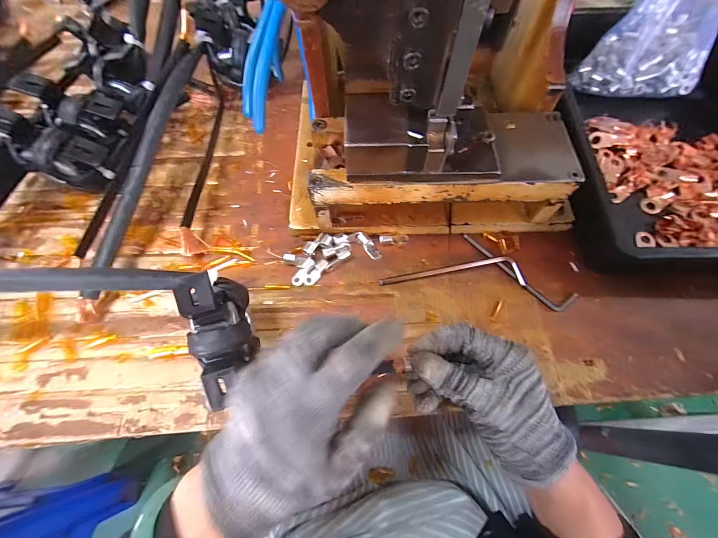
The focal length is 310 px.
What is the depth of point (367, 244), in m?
0.333
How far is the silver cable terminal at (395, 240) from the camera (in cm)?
33.8
